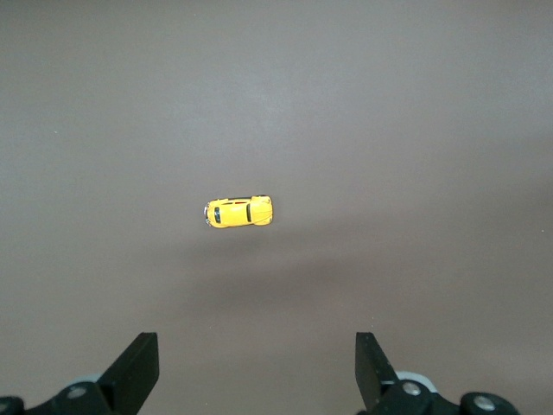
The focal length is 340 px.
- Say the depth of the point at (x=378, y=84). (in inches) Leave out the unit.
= 21.2
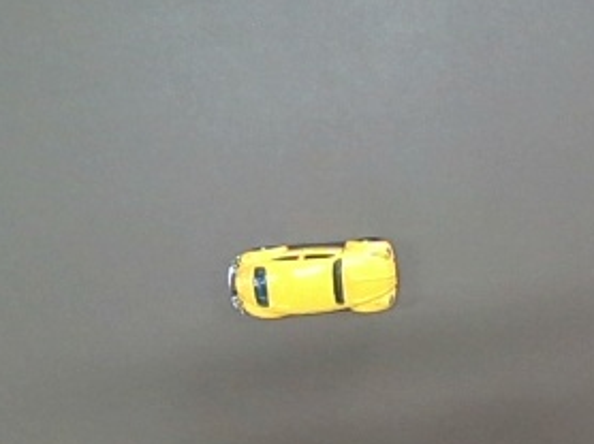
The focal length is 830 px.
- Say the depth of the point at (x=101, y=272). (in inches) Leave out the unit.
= 22.7
